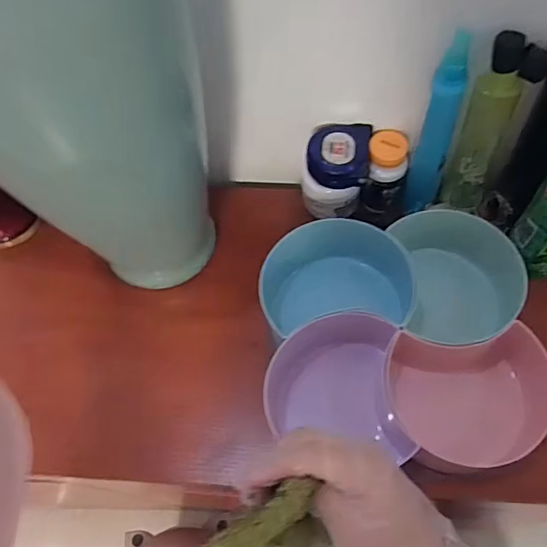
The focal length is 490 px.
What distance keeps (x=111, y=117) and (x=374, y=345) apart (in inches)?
11.96

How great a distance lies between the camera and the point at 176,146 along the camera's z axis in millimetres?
442

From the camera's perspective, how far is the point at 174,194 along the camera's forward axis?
1.570 feet

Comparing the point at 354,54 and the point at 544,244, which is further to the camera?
the point at 354,54

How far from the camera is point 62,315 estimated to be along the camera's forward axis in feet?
2.026

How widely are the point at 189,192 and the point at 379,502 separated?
0.337 meters

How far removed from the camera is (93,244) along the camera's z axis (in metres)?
0.484

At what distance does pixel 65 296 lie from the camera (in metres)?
0.621

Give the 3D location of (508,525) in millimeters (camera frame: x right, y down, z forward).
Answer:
(663, 711, 1266)

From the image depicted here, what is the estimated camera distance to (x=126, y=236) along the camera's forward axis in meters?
0.491

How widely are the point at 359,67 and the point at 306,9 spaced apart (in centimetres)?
7.6

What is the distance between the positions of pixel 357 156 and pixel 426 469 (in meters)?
0.318

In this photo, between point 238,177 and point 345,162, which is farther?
point 238,177

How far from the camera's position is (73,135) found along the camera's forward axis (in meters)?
0.400

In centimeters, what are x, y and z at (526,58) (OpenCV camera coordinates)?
(22.0, -18.4, 43.1)

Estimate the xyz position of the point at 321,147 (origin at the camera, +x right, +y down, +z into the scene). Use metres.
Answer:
(0.050, -0.125, 0.516)

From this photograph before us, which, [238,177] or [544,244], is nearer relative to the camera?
[544,244]

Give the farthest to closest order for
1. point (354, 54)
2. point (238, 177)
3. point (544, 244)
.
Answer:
point (238, 177) > point (354, 54) > point (544, 244)

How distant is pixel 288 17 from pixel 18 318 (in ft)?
1.503

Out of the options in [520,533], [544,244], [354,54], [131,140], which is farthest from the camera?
[520,533]

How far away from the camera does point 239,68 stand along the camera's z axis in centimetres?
53.9

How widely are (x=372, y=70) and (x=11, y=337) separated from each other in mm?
519

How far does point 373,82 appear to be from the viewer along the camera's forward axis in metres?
0.549
